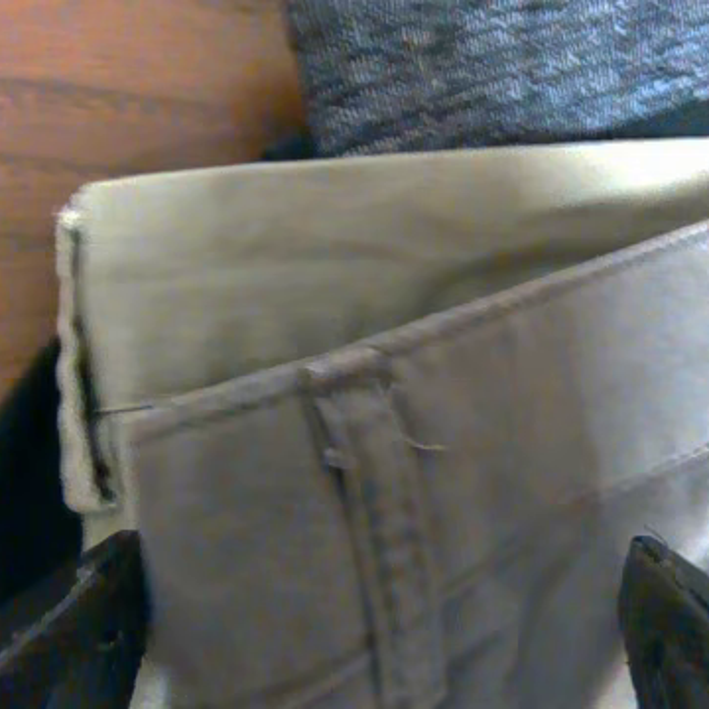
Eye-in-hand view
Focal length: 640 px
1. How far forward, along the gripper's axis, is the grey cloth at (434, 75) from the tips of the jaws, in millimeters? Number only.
49
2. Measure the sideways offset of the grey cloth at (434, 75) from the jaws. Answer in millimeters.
8 to the right
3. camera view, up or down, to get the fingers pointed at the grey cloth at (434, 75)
up
